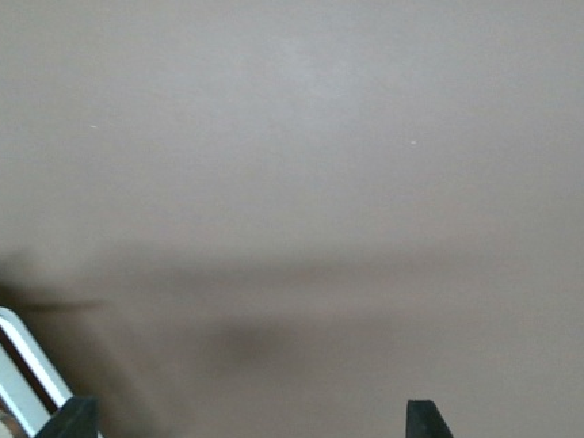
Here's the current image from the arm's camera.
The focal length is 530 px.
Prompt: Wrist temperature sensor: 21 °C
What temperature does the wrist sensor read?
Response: The wrist sensor reads 21 °C.

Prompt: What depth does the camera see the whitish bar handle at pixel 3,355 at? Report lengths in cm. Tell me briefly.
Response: Roughly 41.2 cm from the viewpoint.

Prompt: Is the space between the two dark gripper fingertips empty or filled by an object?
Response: Empty

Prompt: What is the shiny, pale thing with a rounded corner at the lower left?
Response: It looks like a metal bar handle or frame.

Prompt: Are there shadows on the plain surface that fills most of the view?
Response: Yes, there are soft dark shadows across its lower part.

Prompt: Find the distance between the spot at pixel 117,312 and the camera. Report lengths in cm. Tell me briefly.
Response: It's roughly 58.1 cm from the lens.

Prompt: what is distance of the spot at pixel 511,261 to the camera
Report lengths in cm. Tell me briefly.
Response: 56.4 cm from the camera.

